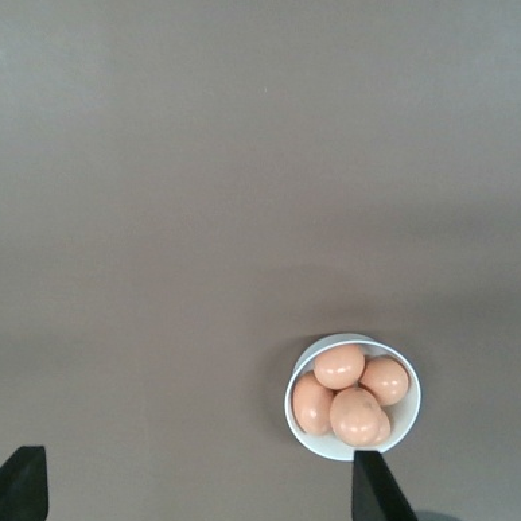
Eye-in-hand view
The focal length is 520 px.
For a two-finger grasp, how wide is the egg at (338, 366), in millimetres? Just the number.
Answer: 43
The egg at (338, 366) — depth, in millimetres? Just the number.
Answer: 438
